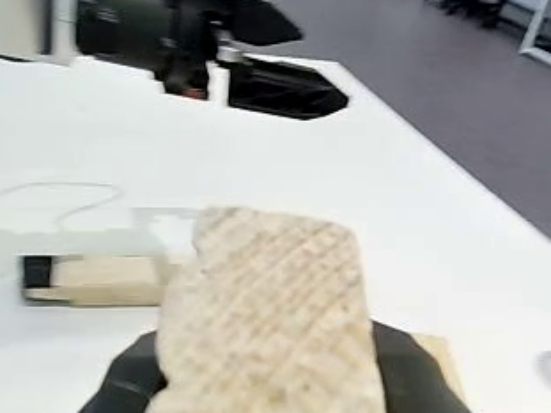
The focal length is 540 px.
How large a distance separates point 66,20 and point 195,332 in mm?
266

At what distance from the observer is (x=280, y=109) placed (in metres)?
0.331

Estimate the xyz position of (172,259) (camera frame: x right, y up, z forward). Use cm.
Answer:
(-7.8, -4.1, 40.6)

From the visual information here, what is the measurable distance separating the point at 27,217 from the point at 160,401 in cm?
39.8

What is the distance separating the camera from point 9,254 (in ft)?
1.229

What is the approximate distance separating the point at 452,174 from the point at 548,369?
30.2 cm

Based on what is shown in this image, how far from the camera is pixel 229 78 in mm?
321

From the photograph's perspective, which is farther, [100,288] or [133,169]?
[133,169]

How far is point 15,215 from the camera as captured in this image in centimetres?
41.5

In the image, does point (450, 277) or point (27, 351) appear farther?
point (450, 277)

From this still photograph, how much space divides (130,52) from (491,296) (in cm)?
33.0

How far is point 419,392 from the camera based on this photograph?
0.062m

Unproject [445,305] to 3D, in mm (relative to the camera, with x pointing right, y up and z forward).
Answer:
(135, -78, 418)

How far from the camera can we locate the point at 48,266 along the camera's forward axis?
346 millimetres

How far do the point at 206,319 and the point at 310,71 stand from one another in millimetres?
280

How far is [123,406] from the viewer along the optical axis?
5.9 cm

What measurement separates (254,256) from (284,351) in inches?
0.65

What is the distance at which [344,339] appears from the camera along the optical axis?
0.065 m

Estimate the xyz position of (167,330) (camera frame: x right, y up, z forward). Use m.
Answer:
(-0.013, -0.015, 0.065)

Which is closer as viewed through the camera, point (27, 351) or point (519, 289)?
point (27, 351)

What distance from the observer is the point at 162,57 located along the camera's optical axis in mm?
325
